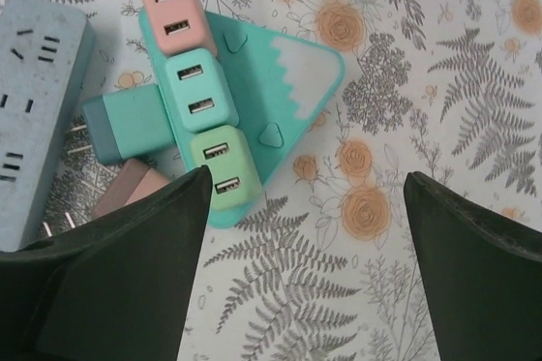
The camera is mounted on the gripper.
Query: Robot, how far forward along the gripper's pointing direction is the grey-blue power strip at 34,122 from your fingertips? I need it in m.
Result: The forward offset of the grey-blue power strip at 34,122 from the gripper's fingertips along the approach axis is 0.059 m.
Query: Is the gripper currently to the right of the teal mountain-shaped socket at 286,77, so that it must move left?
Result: yes
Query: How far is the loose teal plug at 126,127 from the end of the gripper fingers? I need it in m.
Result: Measured from the fingertips, the loose teal plug at 126,127 is 0.135 m away.
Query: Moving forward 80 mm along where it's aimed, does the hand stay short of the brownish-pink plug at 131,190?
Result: no
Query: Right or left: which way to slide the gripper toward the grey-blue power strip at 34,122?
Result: Relative to the end effector, the grey-blue power strip at 34,122 falls on the left.
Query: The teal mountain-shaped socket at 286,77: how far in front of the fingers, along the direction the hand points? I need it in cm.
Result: Projected onto the approach axis, the distance from the fingertips to the teal mountain-shaped socket at 286,77 comes to 9.9 cm.
